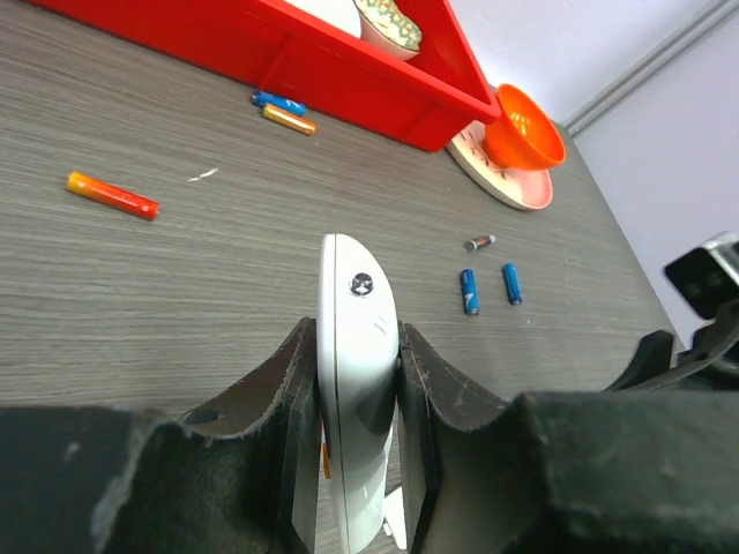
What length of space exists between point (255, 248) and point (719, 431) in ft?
0.87

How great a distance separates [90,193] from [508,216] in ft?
1.34

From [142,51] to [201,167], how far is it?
97 mm

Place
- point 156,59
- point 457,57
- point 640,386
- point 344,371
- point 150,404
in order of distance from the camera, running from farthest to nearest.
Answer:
1. point 457,57
2. point 156,59
3. point 640,386
4. point 150,404
5. point 344,371

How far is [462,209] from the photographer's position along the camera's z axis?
0.45 m

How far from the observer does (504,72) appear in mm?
698

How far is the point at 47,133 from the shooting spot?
23.5 centimetres

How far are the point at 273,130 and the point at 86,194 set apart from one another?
0.15 meters

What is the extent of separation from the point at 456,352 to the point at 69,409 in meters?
0.32

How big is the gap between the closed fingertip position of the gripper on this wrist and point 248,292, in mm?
130

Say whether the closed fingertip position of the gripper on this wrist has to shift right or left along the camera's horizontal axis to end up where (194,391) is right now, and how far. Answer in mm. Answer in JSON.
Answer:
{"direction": "left", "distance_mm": 81}

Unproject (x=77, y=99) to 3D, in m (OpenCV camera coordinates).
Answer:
(-0.167, -0.103, 0.255)

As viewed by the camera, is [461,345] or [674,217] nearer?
[461,345]

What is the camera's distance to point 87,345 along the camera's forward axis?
0.648 ft

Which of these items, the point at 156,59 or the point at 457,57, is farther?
the point at 457,57

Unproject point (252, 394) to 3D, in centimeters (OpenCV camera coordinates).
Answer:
(-2.3, 2.2, 8.9)

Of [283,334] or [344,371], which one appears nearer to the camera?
[344,371]

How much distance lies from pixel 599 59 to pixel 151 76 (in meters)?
0.69

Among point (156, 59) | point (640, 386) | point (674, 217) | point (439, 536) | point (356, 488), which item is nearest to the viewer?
point (439, 536)

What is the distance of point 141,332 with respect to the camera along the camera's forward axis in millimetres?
214

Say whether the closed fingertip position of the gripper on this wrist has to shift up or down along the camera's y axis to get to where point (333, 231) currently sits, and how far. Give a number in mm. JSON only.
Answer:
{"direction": "up", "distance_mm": 53}

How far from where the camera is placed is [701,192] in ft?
2.18

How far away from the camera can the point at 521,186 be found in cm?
54.2

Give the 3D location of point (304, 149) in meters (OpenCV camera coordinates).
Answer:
(-0.052, -0.101, 0.353)

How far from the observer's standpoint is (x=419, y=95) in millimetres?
374

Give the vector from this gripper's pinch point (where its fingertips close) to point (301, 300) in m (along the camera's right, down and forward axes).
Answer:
(-0.039, -0.005, 0.131)

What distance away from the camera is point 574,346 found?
453mm
